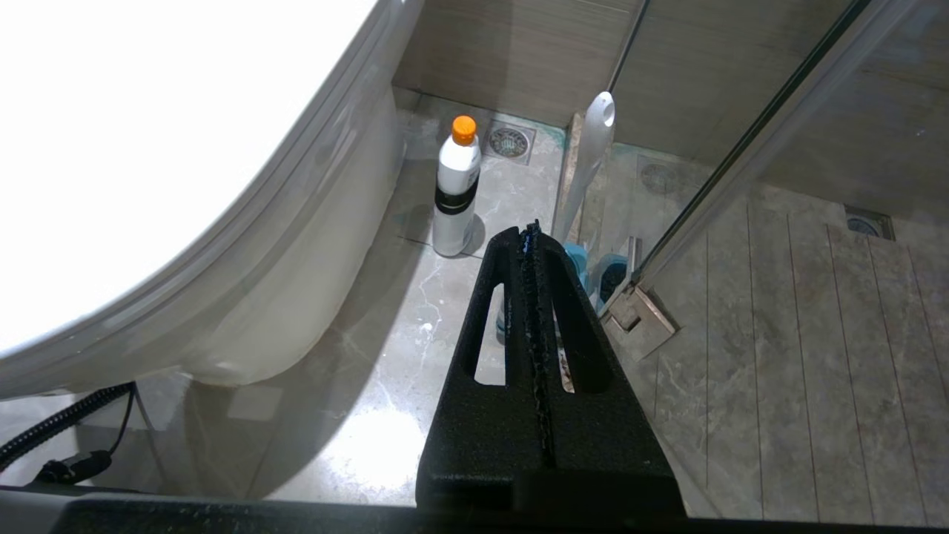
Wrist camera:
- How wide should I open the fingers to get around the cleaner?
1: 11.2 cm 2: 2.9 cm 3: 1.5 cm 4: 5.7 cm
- 4
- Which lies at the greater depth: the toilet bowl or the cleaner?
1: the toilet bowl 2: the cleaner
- 2
